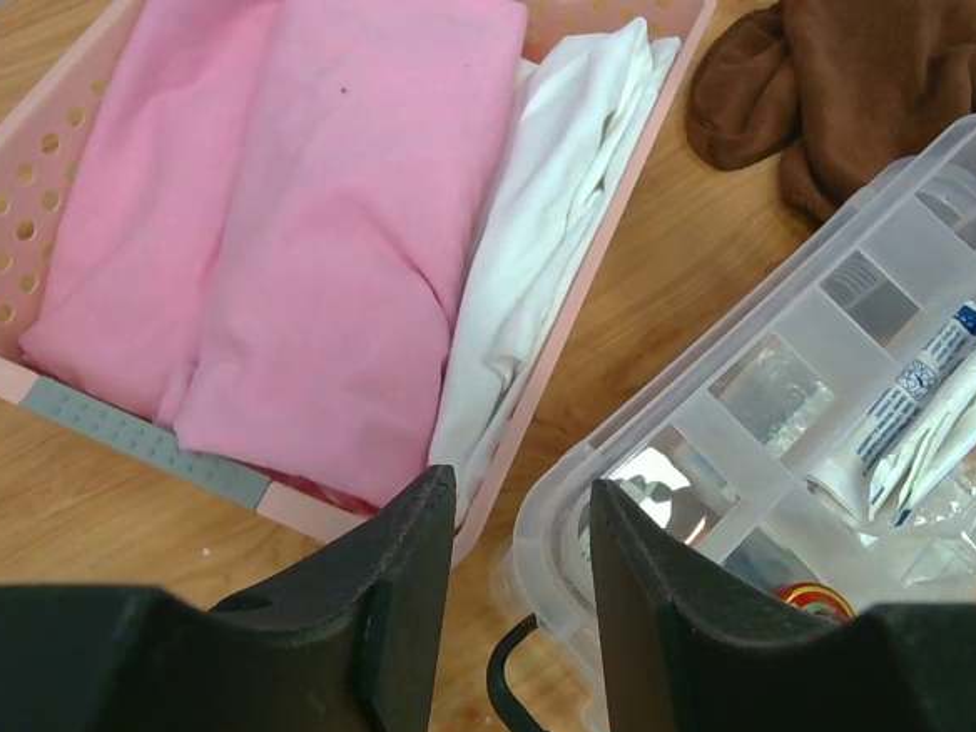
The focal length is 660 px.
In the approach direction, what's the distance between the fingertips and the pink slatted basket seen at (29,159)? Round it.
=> 13 centimetres
